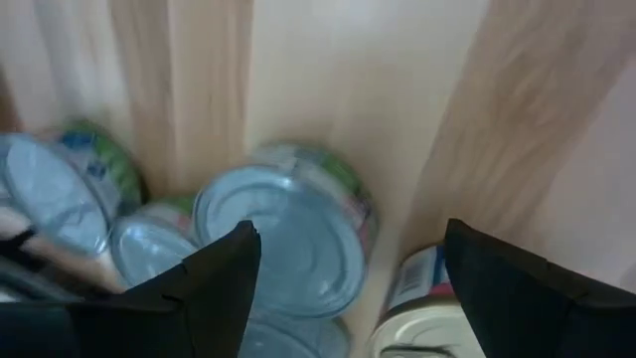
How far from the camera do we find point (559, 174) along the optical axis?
128 millimetres

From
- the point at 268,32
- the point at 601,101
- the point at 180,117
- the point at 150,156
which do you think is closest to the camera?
the point at 601,101

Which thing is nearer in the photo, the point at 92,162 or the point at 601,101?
the point at 601,101

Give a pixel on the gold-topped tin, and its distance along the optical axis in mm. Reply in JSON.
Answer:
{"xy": [426, 328], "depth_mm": 131}

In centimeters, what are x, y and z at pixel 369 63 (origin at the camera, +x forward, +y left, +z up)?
(13.1, -2.0, 4.9)

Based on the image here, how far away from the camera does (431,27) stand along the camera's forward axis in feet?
0.387

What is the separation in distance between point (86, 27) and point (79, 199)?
0.310 ft

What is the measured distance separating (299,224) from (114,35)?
0.135m

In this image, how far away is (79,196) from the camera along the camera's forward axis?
0.185 meters

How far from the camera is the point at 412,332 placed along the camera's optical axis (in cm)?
13.4

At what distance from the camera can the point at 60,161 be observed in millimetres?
176

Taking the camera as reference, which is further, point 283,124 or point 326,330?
point 326,330

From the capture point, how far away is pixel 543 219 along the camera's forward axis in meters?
0.138

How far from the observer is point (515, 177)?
0.134m

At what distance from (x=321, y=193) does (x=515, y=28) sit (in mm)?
91

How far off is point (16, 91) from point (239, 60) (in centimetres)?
16.8

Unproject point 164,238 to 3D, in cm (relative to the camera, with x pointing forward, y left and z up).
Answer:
(17.7, 8.6, -3.1)

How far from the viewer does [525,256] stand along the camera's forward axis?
7.6 cm

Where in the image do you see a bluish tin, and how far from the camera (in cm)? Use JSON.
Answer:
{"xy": [283, 244], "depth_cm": 14.9}
